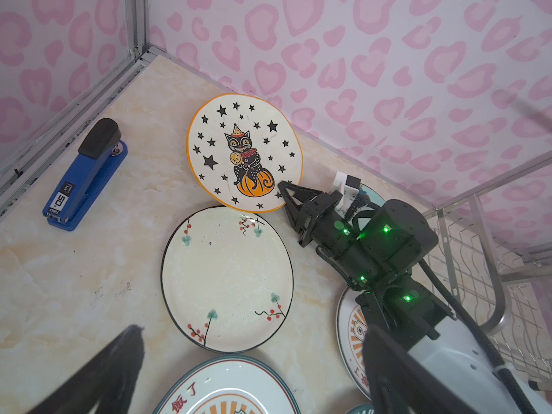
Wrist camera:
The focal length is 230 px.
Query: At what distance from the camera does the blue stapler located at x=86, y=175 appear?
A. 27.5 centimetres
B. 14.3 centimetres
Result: A
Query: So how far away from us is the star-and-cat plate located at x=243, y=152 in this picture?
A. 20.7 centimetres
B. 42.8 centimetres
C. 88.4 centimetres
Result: B
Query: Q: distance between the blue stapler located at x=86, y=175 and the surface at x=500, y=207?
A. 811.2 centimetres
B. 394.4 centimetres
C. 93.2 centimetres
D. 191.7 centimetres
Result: C
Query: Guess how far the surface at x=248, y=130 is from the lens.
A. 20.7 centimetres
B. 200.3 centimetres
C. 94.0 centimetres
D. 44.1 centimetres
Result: D
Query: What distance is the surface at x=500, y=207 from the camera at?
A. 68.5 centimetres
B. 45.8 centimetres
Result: A
